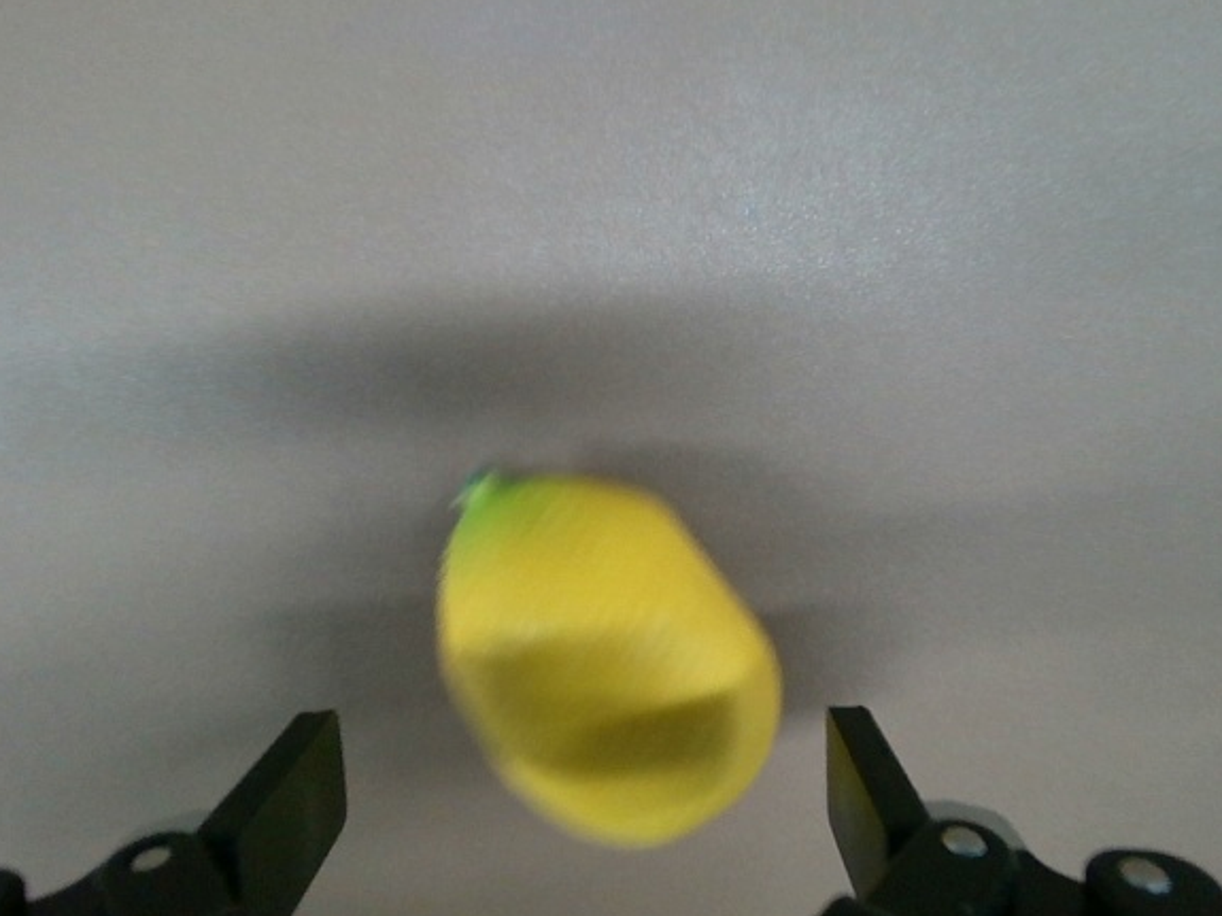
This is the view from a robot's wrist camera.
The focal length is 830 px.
Estimate the physical length of the lemon from the picture. Round it. Use a full sentence. The overall length of the lemon works out to 8 cm.
Am I right that the lemon is wider than 10 cm? No
I want to know how far the lemon is from the camera. Round it. Use a full sentence. The lemon has a depth from the camera of 15 cm.
